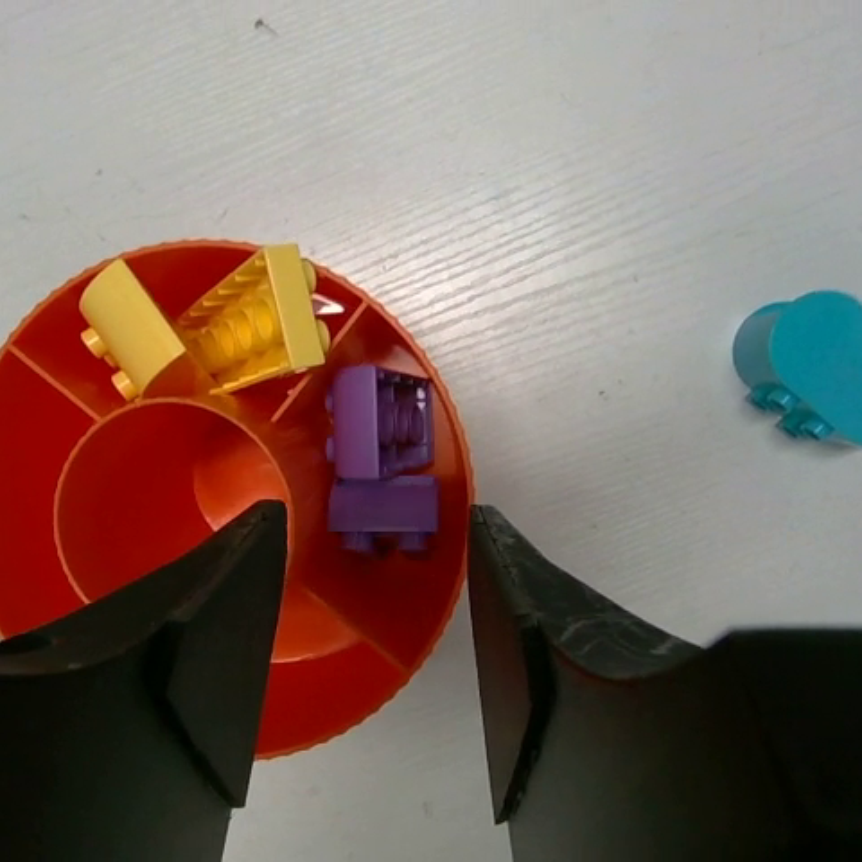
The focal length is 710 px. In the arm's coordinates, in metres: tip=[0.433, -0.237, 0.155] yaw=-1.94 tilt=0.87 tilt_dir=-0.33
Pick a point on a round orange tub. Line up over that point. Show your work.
Round orange tub: at (87, 489)
Spot straight below the gripper: (390, 494)
Offset right in the image ≈ -0.078 m
Offset up in the image ≈ 0.003 m
Image right, in the arm's axes = (cos(yaw), sin(yaw)) = (cos(-1.94), sin(-1.94)) = (-0.361, -0.933)
Image up, in the arm's axes = (-sin(yaw), cos(yaw)) = (0.933, -0.361)
Move = offset right × image right + offset up × image up = -0.078 × (-0.361, -0.933) + 0.003 × (0.933, -0.361) = (0.031, 0.072) m
Target = tip + move = (0.433, -0.237) + (0.031, 0.072) = (0.464, -0.165) m
Length of the move = √(0.031² + 0.072²) = 0.078 m
Lined up to begin with (within 0.02 m)? 0.078 ≥ 0.02, so no
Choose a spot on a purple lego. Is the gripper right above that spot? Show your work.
Purple lego: at (383, 408)
Spot straight below the gripper: (390, 494)
Offset right in the image ≈ -0.003 m
Offset up in the image ≈ 0.025 m
Image right, in the arm's axes = (cos(yaw), sin(yaw)) = (cos(-1.94), sin(-1.94)) = (-0.361, -0.933)
Image up, in the arm's axes = (-sin(yaw), cos(yaw)) = (0.933, -0.361)
Move = offset right × image right + offset up × image up = -0.003 × (-0.361, -0.933) + 0.025 × (0.933, -0.361) = (0.024, -0.006) m
Target = tip + move = (0.433, -0.237) + (0.024, -0.006) = (0.457, -0.243) m
Length of the move = √(0.024² + (-0.006)²) = 0.025 m
Lined up (within 0.02 m)? 0.025 ≥ 0.02, so no
